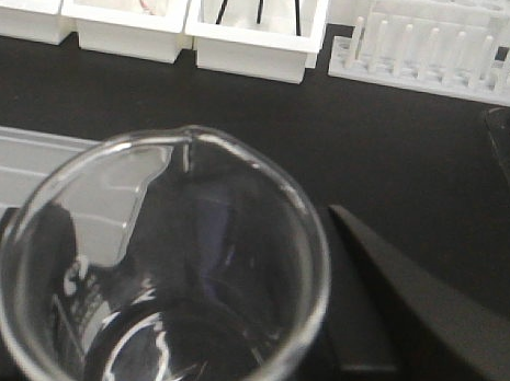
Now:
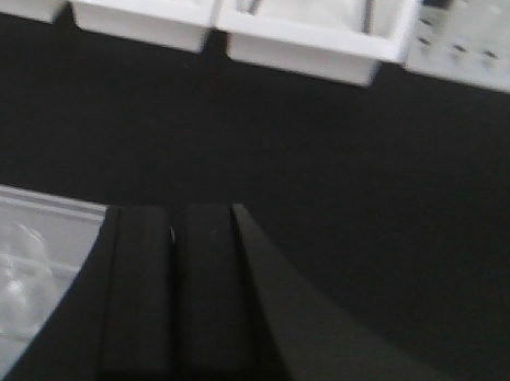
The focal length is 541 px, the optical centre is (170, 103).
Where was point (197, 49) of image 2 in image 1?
[172, 60]
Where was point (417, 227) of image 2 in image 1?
[332, 159]
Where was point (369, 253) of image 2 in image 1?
[297, 172]
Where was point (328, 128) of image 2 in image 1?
[269, 105]
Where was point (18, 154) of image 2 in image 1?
[35, 118]
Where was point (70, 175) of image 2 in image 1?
[76, 130]
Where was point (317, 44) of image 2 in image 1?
[258, 44]
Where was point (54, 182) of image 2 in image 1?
[64, 133]
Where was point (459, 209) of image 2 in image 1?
[363, 149]
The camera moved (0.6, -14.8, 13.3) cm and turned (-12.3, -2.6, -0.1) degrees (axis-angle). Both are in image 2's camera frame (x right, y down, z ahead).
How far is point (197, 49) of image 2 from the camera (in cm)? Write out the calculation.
Same point in image 1: (172, 60)
Lens distortion: small
Without the rotation = (172, 60) rotated by (12.3, 2.6, 0.1) degrees = (197, -61)
Shift in y = -61 − 49 = -110 px
Pixels from centre = -61 − 103 = -164 px
Depth = (focal length × move down − pixels from centre × move ahead) ÷ shift = (541 × (-14.8) − (-164) × 13.3) ÷ (-110) = (-8006.8 − (-2181.2)) ÷ (-110) = -5825.6 ÷ (-110) = 53.0 cm
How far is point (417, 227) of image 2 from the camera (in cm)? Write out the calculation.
Same point in image 1: (332, 159)
Lens distortion: small
Without the rotation = (332, 159) rotated by (12.3, 2.6, 0.1) degrees = (359, 43)
Shift in y = 43 − 227 = -184 px
Pixels from centre = 43 − 103 = -60 px
Depth = (focal length × move down − pixels from centre × move ahead) ÷ shift = (541 × (-14.8) − (-60) × 13.3) ÷ (-184) = (-8006.8 − (-798)) ÷ (-184) = -7208.8 ÷ (-184) = 39.2 cm
